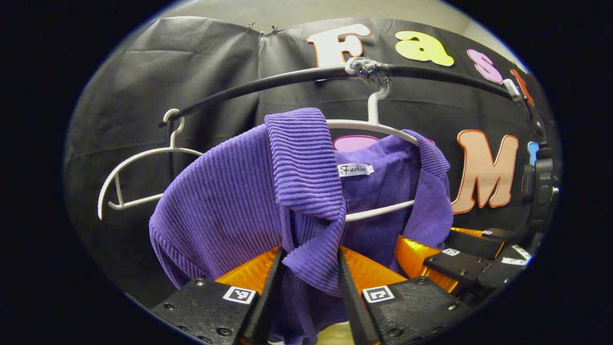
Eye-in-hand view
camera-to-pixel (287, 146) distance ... 8.8 cm.
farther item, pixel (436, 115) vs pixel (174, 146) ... Pixel (436, 115).
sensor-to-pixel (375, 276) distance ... 7.2 cm.
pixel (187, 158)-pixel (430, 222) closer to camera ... Pixel (430, 222).
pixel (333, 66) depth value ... 14.1 cm.
